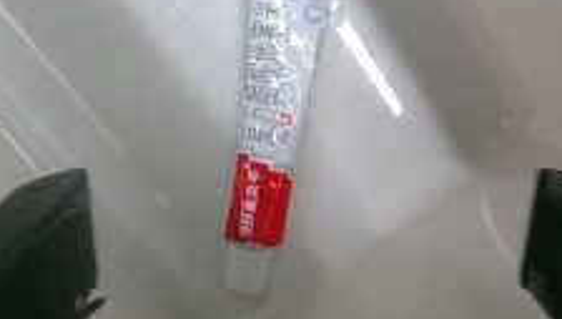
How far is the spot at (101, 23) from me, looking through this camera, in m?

0.181 m.

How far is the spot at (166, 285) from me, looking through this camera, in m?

0.200 m.

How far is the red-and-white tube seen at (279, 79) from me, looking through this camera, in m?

0.187 m.

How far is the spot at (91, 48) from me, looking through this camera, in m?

0.182 m.

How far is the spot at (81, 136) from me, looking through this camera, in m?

0.187 m.

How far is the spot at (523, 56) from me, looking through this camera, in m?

0.187 m.

